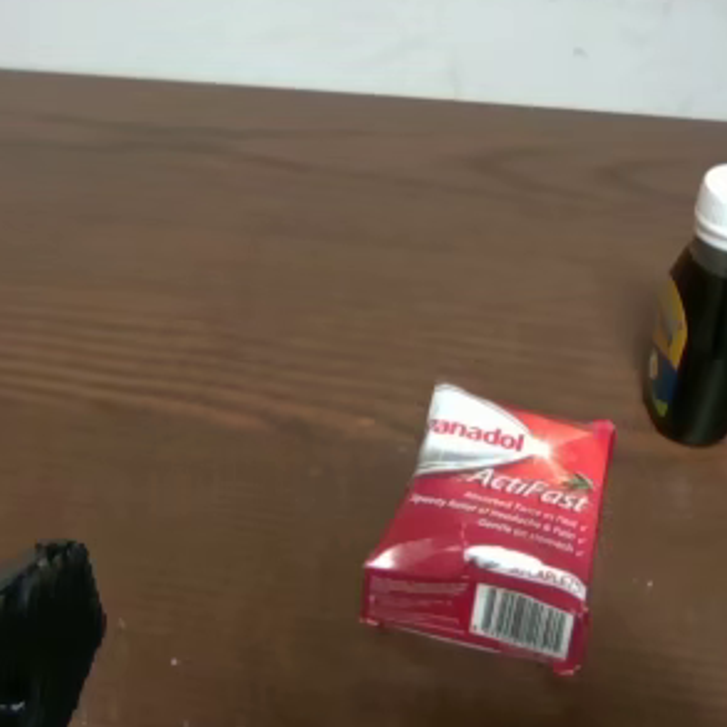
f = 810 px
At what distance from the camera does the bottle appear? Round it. 11 inches.
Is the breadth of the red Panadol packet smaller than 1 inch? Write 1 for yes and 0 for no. 0
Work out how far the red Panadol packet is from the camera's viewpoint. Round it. 9 inches.
